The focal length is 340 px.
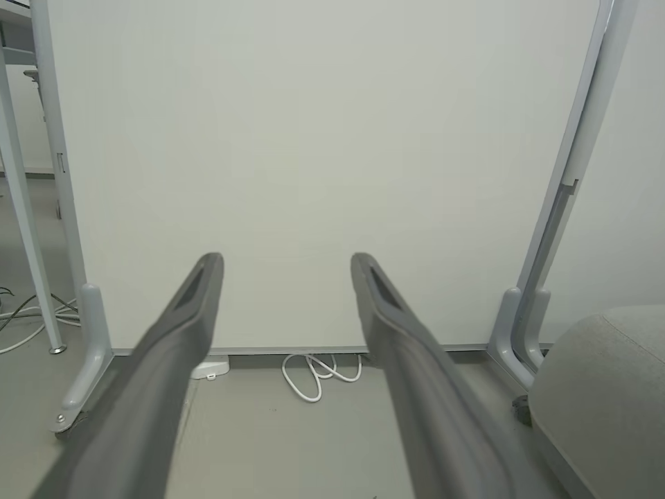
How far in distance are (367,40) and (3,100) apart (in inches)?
29.80

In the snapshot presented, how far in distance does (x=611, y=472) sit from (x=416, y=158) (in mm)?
570

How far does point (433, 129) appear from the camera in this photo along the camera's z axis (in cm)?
66.5

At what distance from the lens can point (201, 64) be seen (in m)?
0.55

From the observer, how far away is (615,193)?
0.79m

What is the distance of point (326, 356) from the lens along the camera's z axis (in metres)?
0.91

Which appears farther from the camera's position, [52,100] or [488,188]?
[488,188]

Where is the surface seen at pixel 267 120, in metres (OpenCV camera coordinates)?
(-0.119, -0.235, 0.602)

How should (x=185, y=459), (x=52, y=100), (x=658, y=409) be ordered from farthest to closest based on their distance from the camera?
(x=185, y=459) → (x=52, y=100) → (x=658, y=409)

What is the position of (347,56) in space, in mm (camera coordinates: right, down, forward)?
(27, -338, 585)

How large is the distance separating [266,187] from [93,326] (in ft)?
1.59

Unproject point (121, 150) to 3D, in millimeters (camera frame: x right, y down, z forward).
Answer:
(-384, -181, 575)

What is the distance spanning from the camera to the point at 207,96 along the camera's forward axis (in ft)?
1.86

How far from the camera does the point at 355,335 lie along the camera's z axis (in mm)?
824

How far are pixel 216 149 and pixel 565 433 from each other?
2.502ft

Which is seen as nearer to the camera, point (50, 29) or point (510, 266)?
point (50, 29)

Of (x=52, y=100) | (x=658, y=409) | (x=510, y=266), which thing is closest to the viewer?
(x=658, y=409)

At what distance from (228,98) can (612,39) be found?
2.403ft

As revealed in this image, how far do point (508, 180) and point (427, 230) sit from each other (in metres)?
0.19

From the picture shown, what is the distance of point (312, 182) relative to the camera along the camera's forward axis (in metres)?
0.66

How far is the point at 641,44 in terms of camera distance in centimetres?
66.1

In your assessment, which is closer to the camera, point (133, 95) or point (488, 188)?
point (133, 95)

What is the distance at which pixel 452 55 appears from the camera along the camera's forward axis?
61.6cm
